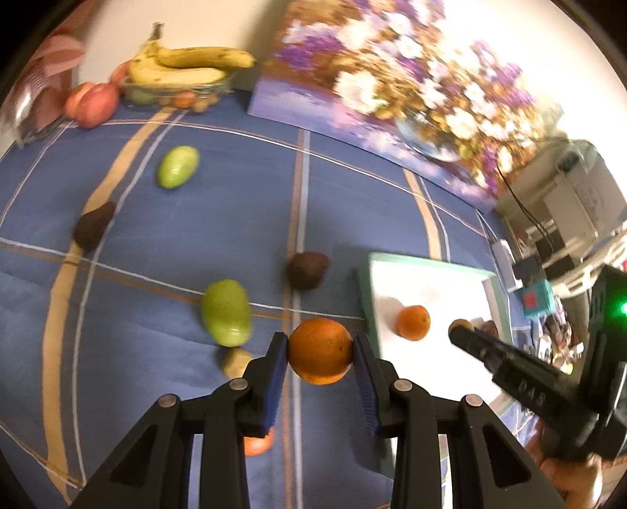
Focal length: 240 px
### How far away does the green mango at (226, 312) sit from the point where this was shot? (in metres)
0.156 metres or so.

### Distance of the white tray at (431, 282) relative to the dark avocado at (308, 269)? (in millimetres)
It comes to 185 millimetres.

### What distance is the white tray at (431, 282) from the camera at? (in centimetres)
I'd say 29.5 centimetres.

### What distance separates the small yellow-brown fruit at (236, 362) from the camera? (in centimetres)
It's about 15.8 centimetres away.

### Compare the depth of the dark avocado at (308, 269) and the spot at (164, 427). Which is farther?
Farther: the dark avocado at (308, 269)

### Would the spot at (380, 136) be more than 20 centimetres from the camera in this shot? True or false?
True.

